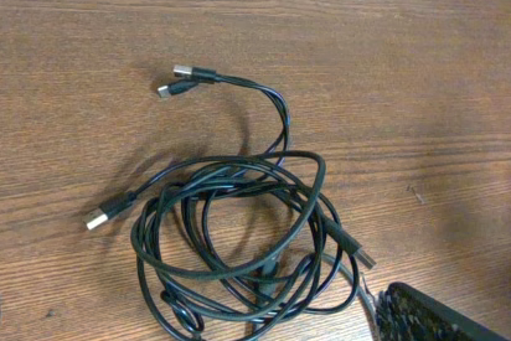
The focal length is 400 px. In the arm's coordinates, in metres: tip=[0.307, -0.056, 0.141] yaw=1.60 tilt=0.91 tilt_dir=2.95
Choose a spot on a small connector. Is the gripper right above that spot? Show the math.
Small connector: at (117, 205)
Where the gripper would land: (122, 323)
Offset right in the picture: about -0.010 m
Offset up in the picture: about 0.066 m
Picture right, in the arm's axes = (cos(yaw), sin(yaw)) = (cos(1.60), sin(1.60)) = (-0.029, 1.000)
Picture up, in the arm's axes = (-sin(yaw), cos(yaw)) = (-1.000, -0.029)
Move = offset right * picture right + offset up * picture up = -0.010 * (-0.029, 1.000) + 0.066 * (-1.000, -0.029) = (-0.066, -0.012) m
Goal = tip + move = (0.307, -0.056) + (-0.066, -0.012) = (0.241, -0.068) m
Length of the move = sqrt((-0.066)^2 + (-0.012)^2) = 0.067 m
Lined up (within 0.02 m)? 0.067 >= 0.02, so no
